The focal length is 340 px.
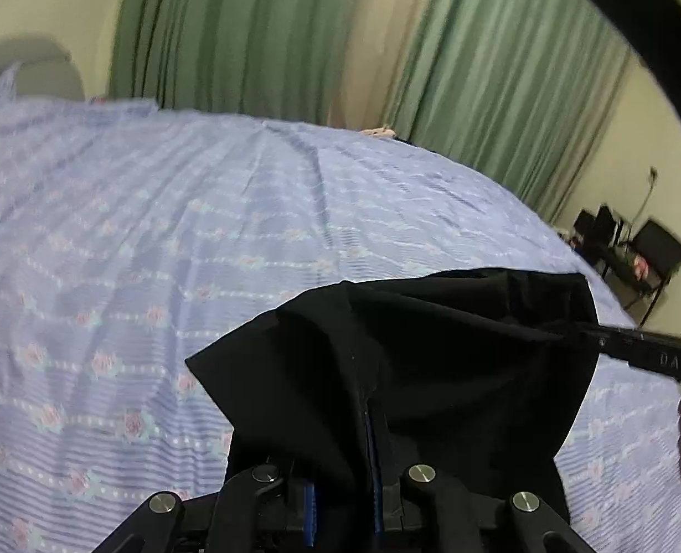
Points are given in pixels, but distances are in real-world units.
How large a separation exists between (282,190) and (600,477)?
0.667m

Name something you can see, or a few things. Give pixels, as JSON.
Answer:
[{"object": "black pants", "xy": [447, 356]}]

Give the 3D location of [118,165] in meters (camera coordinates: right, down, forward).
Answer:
(-0.453, -0.245, 0.570)

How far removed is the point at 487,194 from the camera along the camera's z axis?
1128mm

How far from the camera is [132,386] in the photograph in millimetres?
241

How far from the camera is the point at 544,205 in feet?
7.668

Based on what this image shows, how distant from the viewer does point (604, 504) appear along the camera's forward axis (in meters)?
0.239

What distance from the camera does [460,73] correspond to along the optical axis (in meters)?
1.725

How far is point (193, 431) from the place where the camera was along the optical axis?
0.229m

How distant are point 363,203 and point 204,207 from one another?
29.7cm

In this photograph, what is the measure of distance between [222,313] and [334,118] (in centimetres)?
187.3

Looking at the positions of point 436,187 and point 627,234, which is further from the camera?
point 627,234

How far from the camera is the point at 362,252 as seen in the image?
489 mm

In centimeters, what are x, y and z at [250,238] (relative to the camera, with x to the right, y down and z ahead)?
(-11.9, -5.3, 44.3)

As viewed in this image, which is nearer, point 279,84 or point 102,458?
point 102,458

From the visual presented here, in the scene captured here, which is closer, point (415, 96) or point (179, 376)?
point (179, 376)

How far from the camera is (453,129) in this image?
1.940 metres

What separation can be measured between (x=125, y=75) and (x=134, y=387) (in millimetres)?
2230
